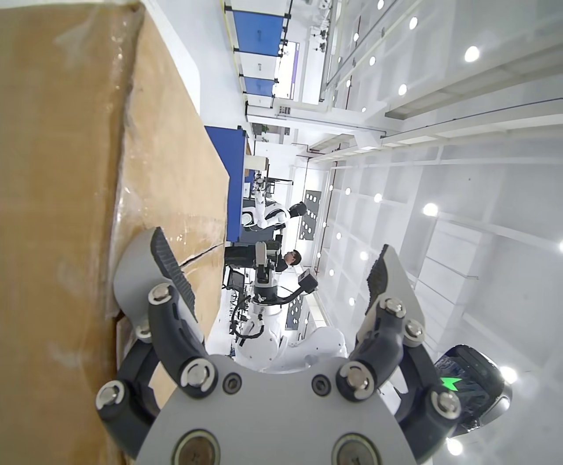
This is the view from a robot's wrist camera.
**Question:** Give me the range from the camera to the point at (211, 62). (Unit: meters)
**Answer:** 2.858

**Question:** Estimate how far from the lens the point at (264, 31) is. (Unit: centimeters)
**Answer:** 343.4

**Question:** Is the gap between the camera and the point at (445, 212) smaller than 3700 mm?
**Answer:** No

